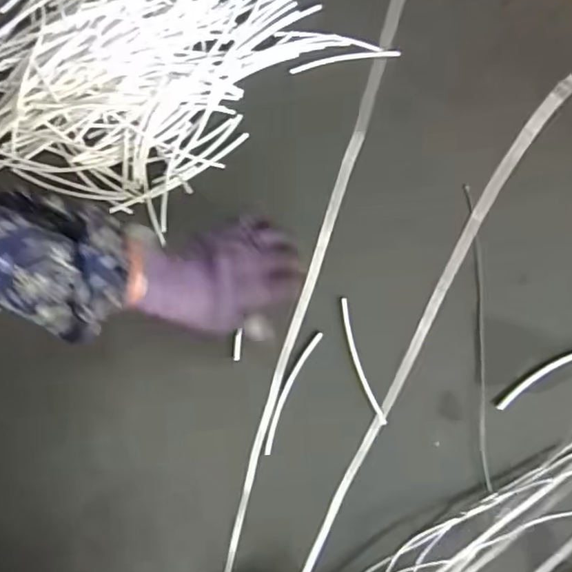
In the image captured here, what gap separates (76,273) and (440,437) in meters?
0.359

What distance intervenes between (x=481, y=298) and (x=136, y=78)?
427 millimetres

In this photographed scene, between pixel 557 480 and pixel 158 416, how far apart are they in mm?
366

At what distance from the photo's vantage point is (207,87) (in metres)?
0.604

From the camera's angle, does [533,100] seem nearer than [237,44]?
No

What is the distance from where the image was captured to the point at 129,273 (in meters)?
0.401

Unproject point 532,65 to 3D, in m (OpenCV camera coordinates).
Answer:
(0.288, -0.261, 0.711)

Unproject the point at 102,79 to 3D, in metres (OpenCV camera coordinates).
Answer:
(-0.198, -0.218, 0.570)

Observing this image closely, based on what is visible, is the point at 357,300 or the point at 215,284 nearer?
the point at 215,284

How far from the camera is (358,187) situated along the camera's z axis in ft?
1.882

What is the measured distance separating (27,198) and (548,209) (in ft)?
1.771

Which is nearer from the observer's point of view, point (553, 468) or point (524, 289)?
point (553, 468)

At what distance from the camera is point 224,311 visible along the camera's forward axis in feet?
1.417

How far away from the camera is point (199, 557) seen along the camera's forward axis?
456 mm

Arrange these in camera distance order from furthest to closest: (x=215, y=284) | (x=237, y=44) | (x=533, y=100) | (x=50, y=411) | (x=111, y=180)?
(x=533, y=100)
(x=237, y=44)
(x=111, y=180)
(x=50, y=411)
(x=215, y=284)

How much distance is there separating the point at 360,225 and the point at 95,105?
1.001 feet

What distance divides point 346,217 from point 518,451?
0.891 ft

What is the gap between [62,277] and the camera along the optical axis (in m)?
0.374

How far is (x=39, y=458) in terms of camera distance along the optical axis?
464 mm

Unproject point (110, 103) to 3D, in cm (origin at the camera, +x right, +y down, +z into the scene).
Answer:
(-18.9, -19.3, 56.8)

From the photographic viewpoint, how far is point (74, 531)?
0.447 meters

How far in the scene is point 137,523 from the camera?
46.4 cm

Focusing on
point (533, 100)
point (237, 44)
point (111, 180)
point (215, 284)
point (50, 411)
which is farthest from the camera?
point (533, 100)
